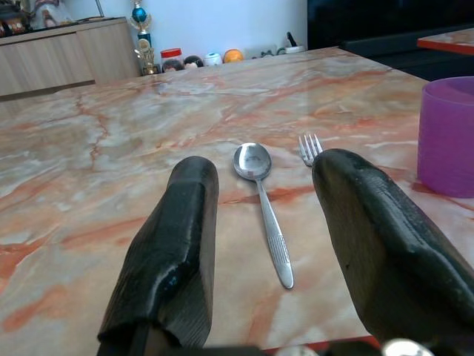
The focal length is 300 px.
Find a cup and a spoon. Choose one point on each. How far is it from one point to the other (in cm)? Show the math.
Cup: pixel (447, 137), depth ~ 20.8 cm
Spoon: pixel (264, 197), depth ~ 23.7 cm
Difference across the image ~ 13.4 cm
Depth difference = 23.7 - 20.8 = 2.9 cm
Total distance = sqrt(difference across the image**2 + depth difference**2) = sqrt(13.4**2 + 2.9**2) = 13.7 cm
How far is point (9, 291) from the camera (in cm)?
19.6
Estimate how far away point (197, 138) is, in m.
0.391
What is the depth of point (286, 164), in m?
0.291
